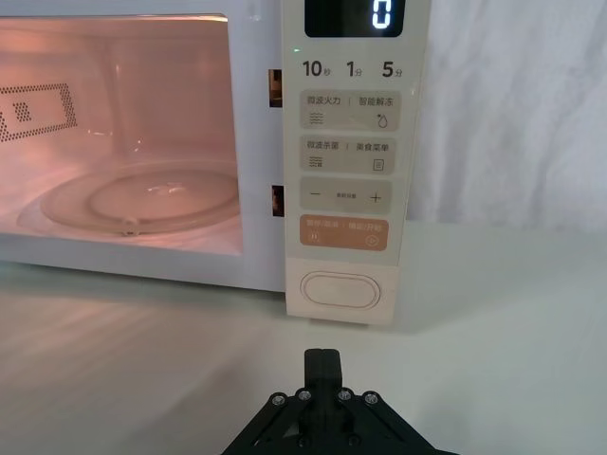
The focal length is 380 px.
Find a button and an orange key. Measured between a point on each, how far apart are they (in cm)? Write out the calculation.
Button: at (340, 291), depth ~ 27.0 cm
Orange key: at (345, 232), depth ~ 24.9 cm
Difference across the image ~ 4.3 cm
Depth difference = 27.0 - 24.9 = 2.1 cm
Straight-line distance = sqrt(difference across the image**2 + depth difference**2) = sqrt(4.3**2 + 2.1**2) = 4.8 cm
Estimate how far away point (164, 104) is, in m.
0.548
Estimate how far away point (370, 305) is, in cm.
27.1
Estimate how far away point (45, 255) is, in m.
0.339
